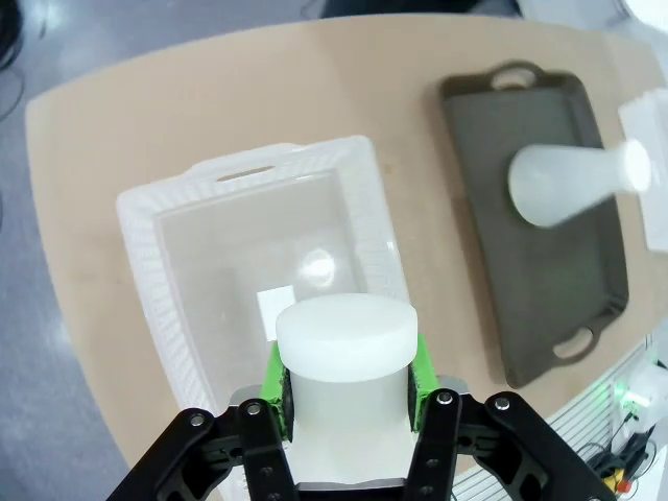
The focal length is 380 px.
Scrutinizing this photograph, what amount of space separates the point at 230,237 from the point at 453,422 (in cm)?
29.7

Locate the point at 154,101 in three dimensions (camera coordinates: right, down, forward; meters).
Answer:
(-0.180, -0.155, 0.331)

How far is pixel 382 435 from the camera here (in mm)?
126

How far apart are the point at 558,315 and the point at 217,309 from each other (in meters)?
0.440

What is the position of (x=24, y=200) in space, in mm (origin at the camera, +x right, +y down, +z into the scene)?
(-1052, -183, 969)

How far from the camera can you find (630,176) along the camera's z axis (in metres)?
0.268

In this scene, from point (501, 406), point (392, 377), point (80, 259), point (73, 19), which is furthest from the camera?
point (73, 19)

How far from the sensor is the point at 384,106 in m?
0.390

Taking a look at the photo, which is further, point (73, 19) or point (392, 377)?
point (73, 19)

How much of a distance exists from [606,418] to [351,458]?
0.960m

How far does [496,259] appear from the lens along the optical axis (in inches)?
16.73

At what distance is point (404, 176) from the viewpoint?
0.397 m

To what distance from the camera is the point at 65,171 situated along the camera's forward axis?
31.0cm

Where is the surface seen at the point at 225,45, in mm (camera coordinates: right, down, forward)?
(-114, -221, 347)

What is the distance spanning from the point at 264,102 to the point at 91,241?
223 mm

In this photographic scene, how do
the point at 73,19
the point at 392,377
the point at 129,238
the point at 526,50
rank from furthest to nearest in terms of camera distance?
1. the point at 73,19
2. the point at 526,50
3. the point at 129,238
4. the point at 392,377

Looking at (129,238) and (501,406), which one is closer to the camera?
(501,406)

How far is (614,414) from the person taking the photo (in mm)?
711

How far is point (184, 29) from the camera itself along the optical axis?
3.626ft

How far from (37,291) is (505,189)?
4.441ft

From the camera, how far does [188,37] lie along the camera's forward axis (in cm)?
111.0

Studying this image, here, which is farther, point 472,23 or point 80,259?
point 472,23

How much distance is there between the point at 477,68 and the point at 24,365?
1.535 meters
